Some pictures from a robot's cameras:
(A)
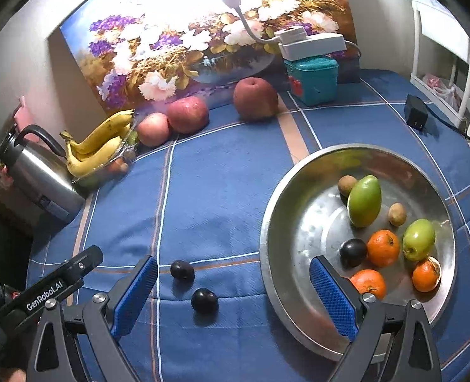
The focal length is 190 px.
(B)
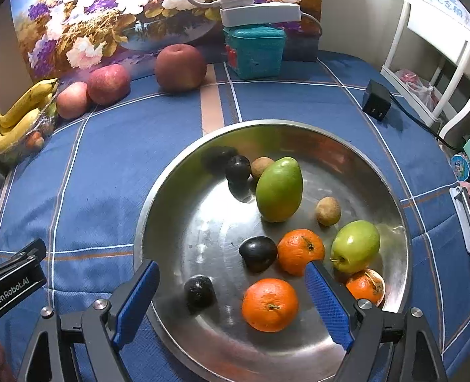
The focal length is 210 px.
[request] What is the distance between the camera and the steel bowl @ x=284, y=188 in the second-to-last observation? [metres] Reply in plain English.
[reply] Roughly 0.195 meters.
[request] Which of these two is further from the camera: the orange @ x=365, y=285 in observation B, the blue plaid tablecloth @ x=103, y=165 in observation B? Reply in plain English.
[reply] The blue plaid tablecloth is more distant.
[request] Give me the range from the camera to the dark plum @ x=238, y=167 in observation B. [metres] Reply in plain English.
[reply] 0.182 meters from the camera.
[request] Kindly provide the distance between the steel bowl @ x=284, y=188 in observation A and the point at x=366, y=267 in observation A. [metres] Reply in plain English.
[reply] They're about 0.124 meters apart.
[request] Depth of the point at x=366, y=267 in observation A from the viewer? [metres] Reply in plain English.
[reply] Roughly 0.153 meters.
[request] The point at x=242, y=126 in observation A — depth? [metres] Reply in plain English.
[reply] 0.320 meters.
